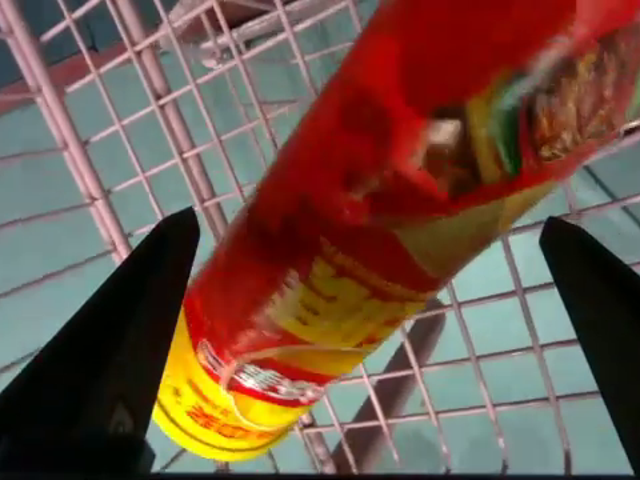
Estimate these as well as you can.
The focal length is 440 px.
Input: Guess how far point 206,351 is from the lens. Round it.
Output: Point 206,351 has a depth from the camera of 15 centimetres.
Input: Guess how far point 331,188 is from the lens. Round it.
Output: Point 331,188 has a depth from the camera of 11 centimetres.
Input: Guess how far point 376,316 is from the lens. Round it.
Output: Point 376,316 has a depth from the camera of 13 centimetres.
Input: Guess how far point 435,263 is from the lens. Round it.
Output: Point 435,263 has a depth from the camera of 12 centimetres.
